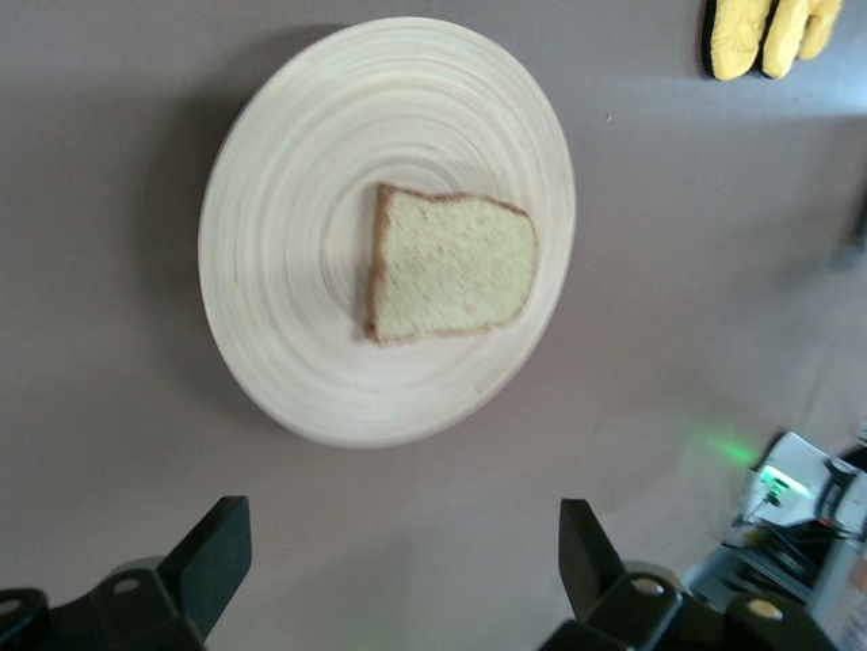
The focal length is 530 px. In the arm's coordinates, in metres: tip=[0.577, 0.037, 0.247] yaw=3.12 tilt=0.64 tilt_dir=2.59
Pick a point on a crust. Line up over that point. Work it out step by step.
Crust: at (386, 190)
Where the gripper would land: (236, 323)
Offset right in the image ≈ 0.119 m
Offset up in the image ≈ 0.071 m
Image right, in the arm's axes = (cos(yaw), sin(yaw)) = (cos(3.12), sin(3.12)) = (-1.000, 0.022)
Image up, in the arm's axes = (-sin(yaw), cos(yaw)) = (-0.022, -1.000)
Move = offset right × image right + offset up × image up = 0.119 × (-1.000, 0.022) + 0.071 × (-0.022, -1.000) = (-0.121, -0.068) m
Goal = tip + move = (0.577, 0.037) + (-0.121, -0.068) = (0.456, -0.031) m
Length of the move = √((-0.121)² + (-0.068)²) = 0.139 m
Lined up before the move (within 0.02 m)? 0.139 ≥ 0.02, so no
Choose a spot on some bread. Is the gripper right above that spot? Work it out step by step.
Bread: at (453, 271)
Where the gripper would land: (236, 323)
Offset right in the image ≈ 0.167 m
Offset up in the image ≈ 0.005 m
Image right, in the arm's axes = (cos(yaw), sin(yaw)) = (cos(3.12), sin(3.12)) = (-1.000, 0.022)
Image up, in the arm's axes = (-sin(yaw), cos(yaw)) = (-0.022, -1.000)
Move = offset right × image right + offset up × image up = 0.167 × (-1.000, 0.022) + 0.005 × (-0.022, -1.000) = (-0.167, -0.001) m
Goal = tip + move = (0.577, 0.037) + (-0.167, -0.001) = (0.410, 0.036) m
Length of the move = √((-0.167)² + (-0.001)²) = 0.167 m
Lined up (within 0.02 m)? 0.167 ≥ 0.02, so no
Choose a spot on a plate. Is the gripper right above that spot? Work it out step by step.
Plate: at (413, 102)
Where the gripper would land: (236, 323)
Offset right in the image ≈ 0.141 m
Offset up in the image ≈ 0.128 m
Image right, in the arm's axes = (cos(yaw), sin(yaw)) = (cos(3.12), sin(3.12)) = (-1.000, 0.022)
Image up, in the arm's axes = (-sin(yaw), cos(yaw)) = (-0.022, -1.000)
Move = offset right × image right + offset up × image up = 0.141 × (-1.000, 0.022) + 0.128 × (-0.022, -1.000) = (-0.144, -0.125) m
Goal = tip + move = (0.577, 0.037) + (-0.144, -0.125) = (0.433, -0.088) m
Length of the move = √((-0.144)² + (-0.125)²) = 0.191 m
Lined up (within 0.02 m)? 0.191 ≥ 0.02, so no
